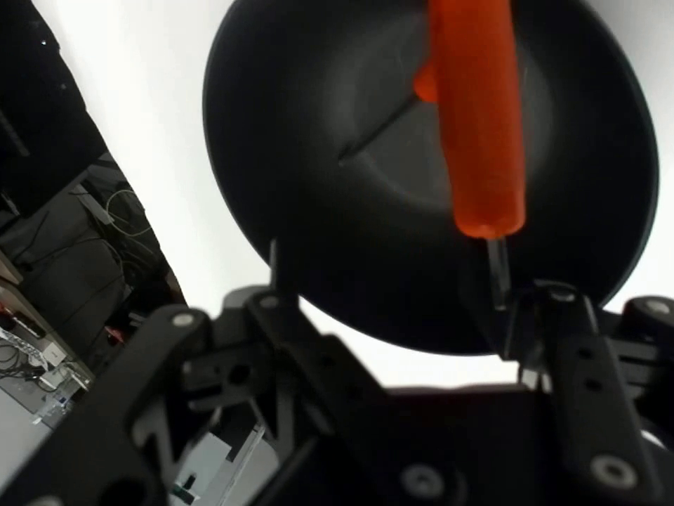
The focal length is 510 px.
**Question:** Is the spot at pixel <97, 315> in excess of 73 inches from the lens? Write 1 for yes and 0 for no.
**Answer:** 1

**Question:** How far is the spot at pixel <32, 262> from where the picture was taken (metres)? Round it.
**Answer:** Roughly 3.18 metres.

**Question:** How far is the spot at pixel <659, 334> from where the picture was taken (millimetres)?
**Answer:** Roughly 117 millimetres.

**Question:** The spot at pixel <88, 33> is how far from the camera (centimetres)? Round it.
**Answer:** Roughly 35 centimetres.

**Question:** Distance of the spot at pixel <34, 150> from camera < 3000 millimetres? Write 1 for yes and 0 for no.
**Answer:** 1

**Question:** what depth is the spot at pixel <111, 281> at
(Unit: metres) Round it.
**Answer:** Roughly 3.63 metres.

